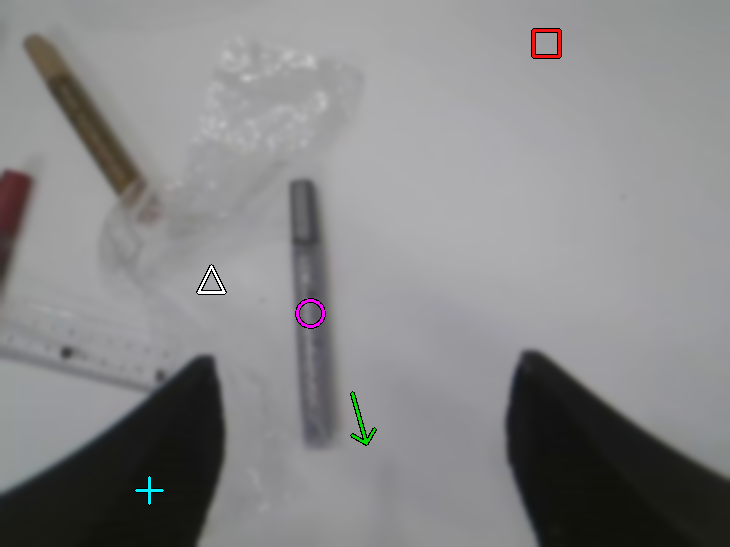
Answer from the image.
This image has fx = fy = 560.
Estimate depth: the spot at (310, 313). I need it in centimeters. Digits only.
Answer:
26.7
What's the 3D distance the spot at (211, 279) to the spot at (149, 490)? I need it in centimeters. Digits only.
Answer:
21.3
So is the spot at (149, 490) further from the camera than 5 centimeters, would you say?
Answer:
Yep.
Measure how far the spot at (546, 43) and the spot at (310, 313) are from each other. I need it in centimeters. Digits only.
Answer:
18.0
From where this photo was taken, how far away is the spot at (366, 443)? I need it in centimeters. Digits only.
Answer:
26.5
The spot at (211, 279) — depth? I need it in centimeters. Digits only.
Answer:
28.9
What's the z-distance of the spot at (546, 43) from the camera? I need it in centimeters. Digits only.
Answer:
28.5
